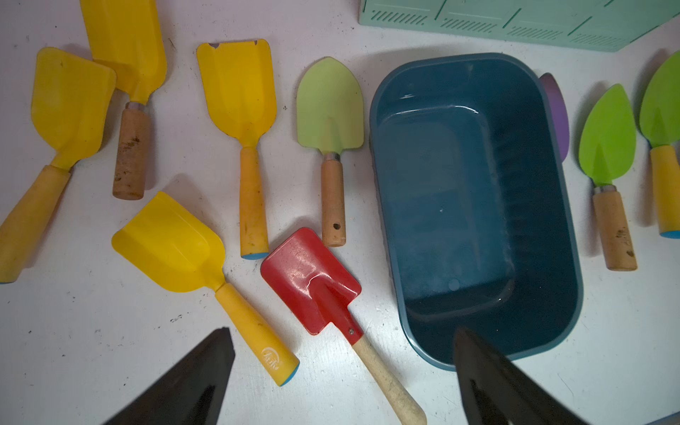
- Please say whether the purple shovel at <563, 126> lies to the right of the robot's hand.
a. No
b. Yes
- b. Yes
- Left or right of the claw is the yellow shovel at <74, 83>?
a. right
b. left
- b. left
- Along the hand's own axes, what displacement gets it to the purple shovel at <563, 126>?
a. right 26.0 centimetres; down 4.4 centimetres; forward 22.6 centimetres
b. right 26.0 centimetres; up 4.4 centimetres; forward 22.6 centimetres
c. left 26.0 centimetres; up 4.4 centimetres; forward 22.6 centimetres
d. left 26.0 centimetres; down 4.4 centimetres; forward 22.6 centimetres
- b. right 26.0 centimetres; up 4.4 centimetres; forward 22.6 centimetres
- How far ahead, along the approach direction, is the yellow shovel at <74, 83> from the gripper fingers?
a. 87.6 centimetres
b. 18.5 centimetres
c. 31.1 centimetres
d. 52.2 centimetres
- b. 18.5 centimetres
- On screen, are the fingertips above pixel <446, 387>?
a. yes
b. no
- a. yes
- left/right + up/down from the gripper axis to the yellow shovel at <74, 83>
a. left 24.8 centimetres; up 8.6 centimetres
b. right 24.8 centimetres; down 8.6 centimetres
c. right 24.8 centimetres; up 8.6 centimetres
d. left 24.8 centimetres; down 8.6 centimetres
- a. left 24.8 centimetres; up 8.6 centimetres
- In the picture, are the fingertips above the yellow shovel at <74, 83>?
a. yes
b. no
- b. no
